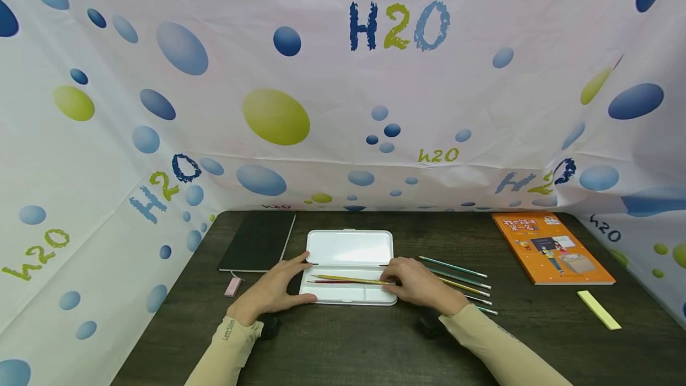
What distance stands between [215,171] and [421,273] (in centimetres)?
52.6

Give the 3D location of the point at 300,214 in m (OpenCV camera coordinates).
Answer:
(-0.125, 0.069, 0.751)

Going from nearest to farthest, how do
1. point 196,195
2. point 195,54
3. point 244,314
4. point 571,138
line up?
point 195,54
point 244,314
point 571,138
point 196,195

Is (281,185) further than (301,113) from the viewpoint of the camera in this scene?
Yes

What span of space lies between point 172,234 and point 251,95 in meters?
0.398

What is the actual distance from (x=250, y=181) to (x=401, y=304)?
459 millimetres

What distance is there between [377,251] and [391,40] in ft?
1.480

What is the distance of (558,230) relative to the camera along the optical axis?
0.647 meters

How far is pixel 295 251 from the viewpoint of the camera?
2.151 ft

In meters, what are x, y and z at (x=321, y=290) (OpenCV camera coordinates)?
(-0.045, 0.229, 0.549)

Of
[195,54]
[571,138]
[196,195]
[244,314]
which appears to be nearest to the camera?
[195,54]

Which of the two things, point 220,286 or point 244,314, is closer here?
point 244,314

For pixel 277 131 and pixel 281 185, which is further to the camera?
pixel 281 185

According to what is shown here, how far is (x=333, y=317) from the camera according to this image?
0.516 m

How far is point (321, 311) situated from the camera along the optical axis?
0.524 m

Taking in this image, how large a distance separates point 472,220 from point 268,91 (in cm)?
61.3

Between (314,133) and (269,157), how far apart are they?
0.428 ft

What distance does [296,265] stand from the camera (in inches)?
21.03

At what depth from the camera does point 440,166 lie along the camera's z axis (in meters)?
0.526

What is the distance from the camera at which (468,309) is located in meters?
0.419

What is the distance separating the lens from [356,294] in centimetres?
54.1

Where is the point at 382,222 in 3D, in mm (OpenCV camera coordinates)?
(109, 91, 719)

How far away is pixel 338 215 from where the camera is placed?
755 millimetres
